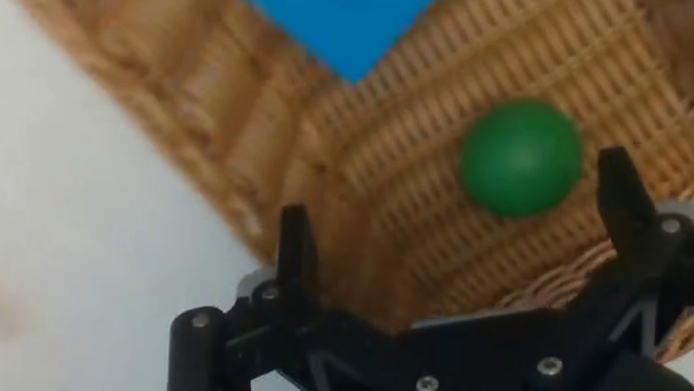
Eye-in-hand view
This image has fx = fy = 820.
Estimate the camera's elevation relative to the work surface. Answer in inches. 12.4 inches
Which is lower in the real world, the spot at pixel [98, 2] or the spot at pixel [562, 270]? The spot at pixel [562, 270]
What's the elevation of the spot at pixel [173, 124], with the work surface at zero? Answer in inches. 2.4 inches
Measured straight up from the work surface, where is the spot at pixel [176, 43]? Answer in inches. 1.5 inches
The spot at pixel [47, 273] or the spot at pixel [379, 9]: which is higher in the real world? The spot at pixel [379, 9]
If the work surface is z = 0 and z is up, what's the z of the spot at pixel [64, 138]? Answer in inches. 0.0 inches
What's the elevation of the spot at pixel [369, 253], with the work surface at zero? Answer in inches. 1.0 inches
